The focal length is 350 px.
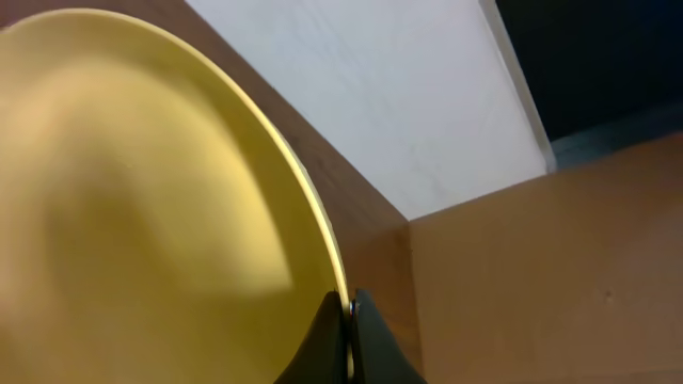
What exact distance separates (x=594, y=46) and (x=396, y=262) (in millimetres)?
571

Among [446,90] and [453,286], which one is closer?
[446,90]

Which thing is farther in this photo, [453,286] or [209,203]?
[453,286]

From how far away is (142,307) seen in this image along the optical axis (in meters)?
0.136

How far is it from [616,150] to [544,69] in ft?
0.911

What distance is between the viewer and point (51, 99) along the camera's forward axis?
124mm

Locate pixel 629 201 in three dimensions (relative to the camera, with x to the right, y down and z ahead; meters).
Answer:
(0.573, 0.021, 0.675)

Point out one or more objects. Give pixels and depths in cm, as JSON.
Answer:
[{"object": "small round yellow plate", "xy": [139, 213], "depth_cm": 13.0}]

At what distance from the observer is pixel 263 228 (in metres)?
0.113

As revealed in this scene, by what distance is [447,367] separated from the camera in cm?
70.6

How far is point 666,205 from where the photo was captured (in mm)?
636

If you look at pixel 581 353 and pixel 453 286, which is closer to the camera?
pixel 581 353

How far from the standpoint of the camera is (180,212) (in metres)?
0.124

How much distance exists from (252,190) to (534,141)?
2.605 feet

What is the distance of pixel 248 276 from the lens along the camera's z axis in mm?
119

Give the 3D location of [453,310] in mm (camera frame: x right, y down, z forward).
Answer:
(253, 267, 763)

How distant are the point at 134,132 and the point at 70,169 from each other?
0.035 meters

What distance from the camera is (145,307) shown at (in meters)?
0.136
